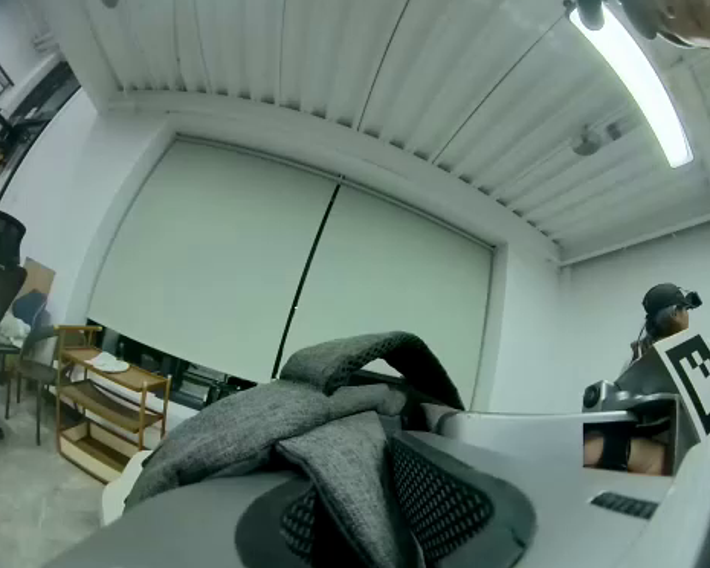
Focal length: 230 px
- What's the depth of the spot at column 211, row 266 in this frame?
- ~5.3 feet
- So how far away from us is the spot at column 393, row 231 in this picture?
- ~6.6 feet
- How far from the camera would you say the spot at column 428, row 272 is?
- ~6.5 feet
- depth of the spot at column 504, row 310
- ~6.0 feet
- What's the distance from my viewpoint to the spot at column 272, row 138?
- ~5.8 feet
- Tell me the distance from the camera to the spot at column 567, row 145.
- ~4.0 feet
